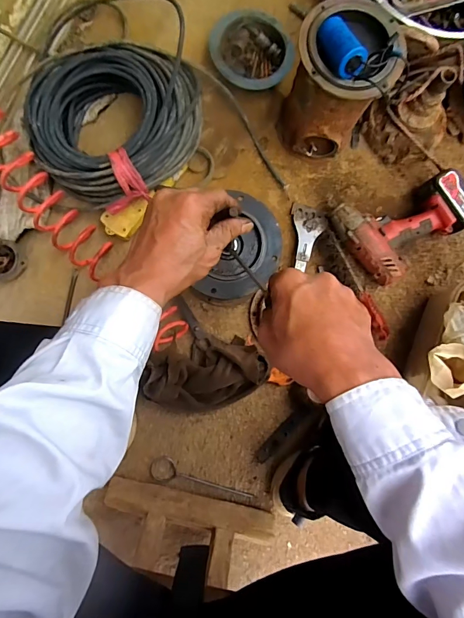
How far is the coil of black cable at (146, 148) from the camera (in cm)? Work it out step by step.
Endpoints: (23, 121), (202, 121)
True size: about 29.6 cm
Size in pixels = 202 - 23 = 179 px
Focal length: about 380 px
Distance = focal length * true size / size in pixels = 380 * 29.6 / 179 = 62.8 cm
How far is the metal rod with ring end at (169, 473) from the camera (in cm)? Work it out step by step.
Endpoints: (150, 474), (255, 496)
True size: about 18.6 cm
Size in pixels = sqrt((255 - 150)^2 + (496 - 474)^2) = 107 px
Distance = focal length * true size / size in pixels = 380 * 18.6 / 107 = 66.1 cm
